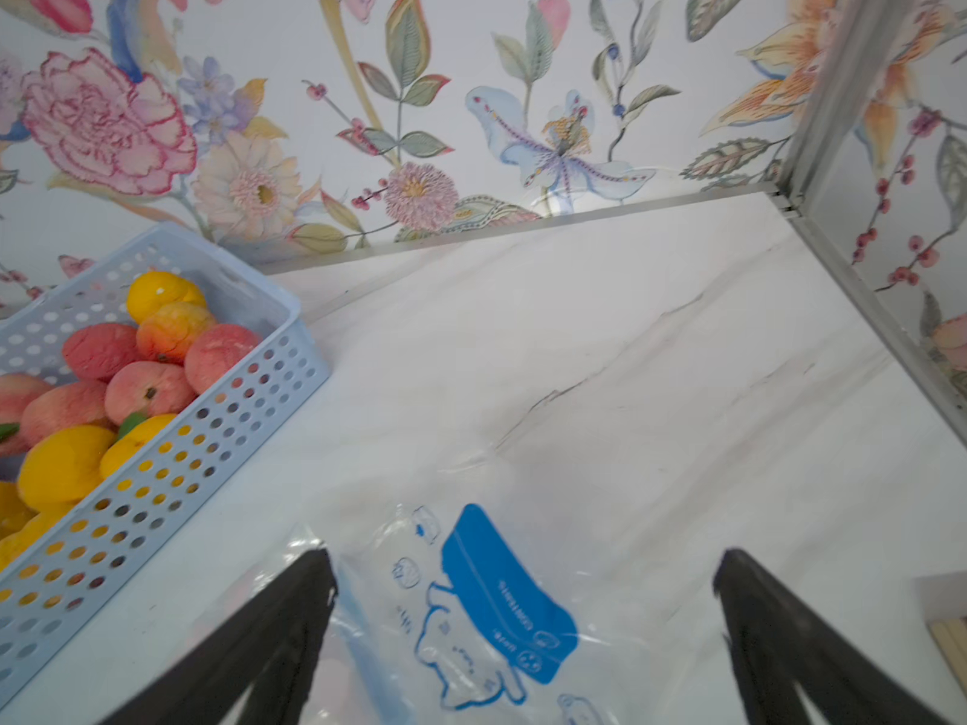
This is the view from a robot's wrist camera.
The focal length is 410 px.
Operator: Would cropping away the left half of the photo leave the peach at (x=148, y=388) in it?
Robot: no
Operator: If this photo were rotated a quarter turn anticlockwise, which part would the peach end up in, top or bottom?
Robot: bottom
